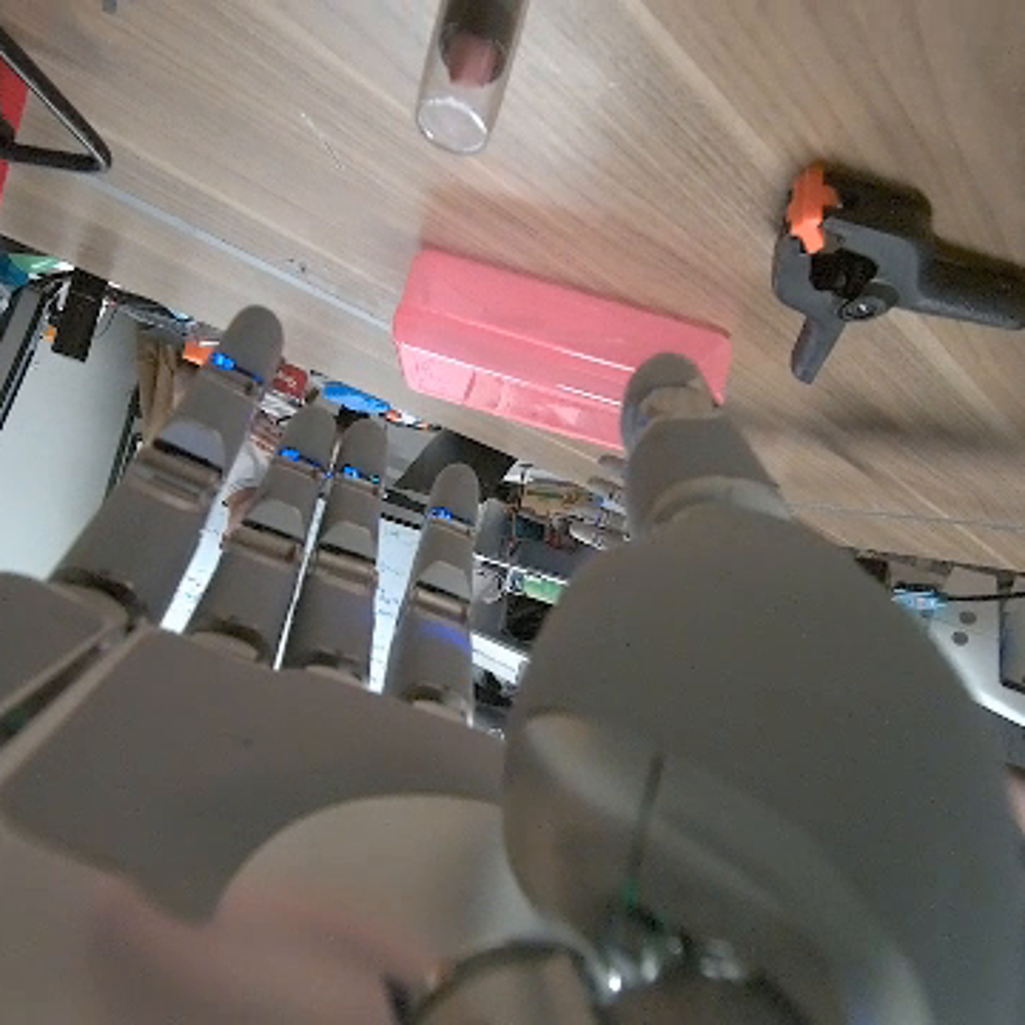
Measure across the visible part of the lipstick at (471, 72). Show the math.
Actual size ≈ 1.9 cm
Edge pixels: (425, 60), (507, 82)
Size in the image = √((507 − 425)² + (82 − 60)²) = 85 px
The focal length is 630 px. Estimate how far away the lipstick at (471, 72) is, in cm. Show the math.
Depth = focal length × actual size / size in the image = 630 × 1.9 / 85 = 14.1 cm
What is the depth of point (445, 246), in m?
0.37
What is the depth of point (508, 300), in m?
0.38
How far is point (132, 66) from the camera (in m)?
0.29
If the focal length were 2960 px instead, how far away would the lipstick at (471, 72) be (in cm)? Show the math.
Depth = focal length × actual size / size in the image = 2960 × 1.9 / 85 = 66.2 cm
